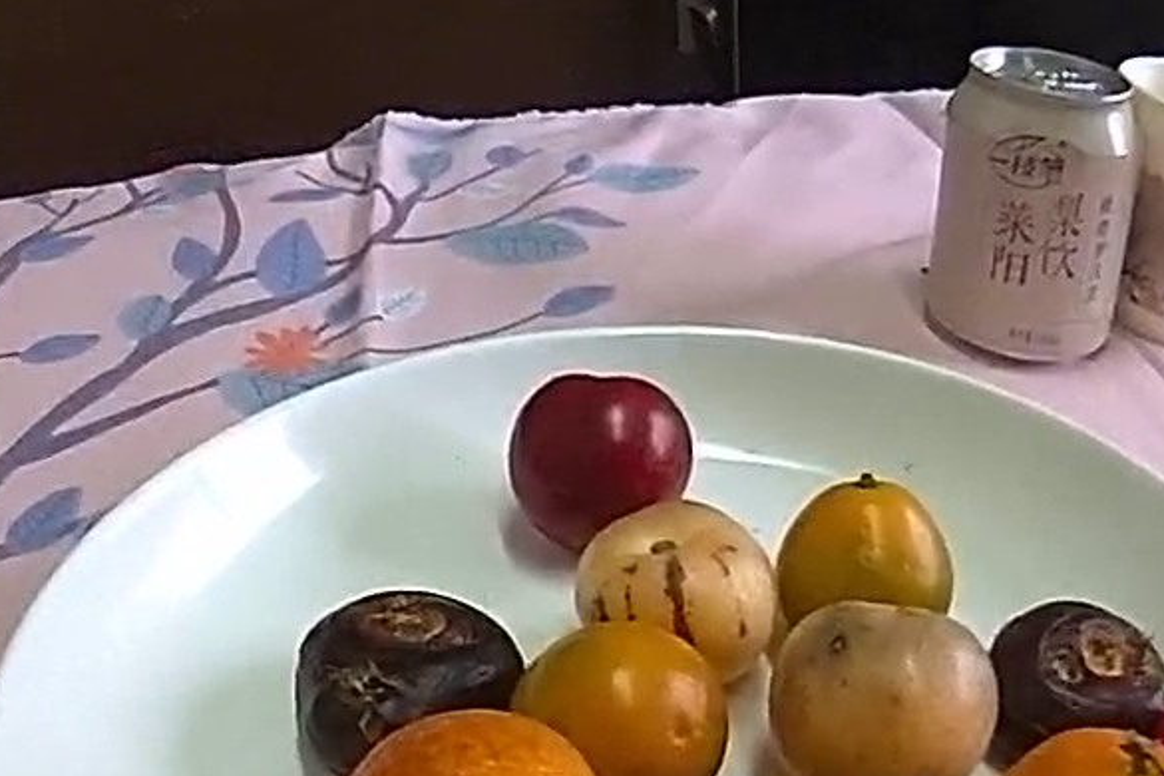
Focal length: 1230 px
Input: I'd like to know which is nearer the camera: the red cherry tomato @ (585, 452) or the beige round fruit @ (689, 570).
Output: beige round fruit
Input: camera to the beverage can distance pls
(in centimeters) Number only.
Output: 32.1
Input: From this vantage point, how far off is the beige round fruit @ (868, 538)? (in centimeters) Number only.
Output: 22.8
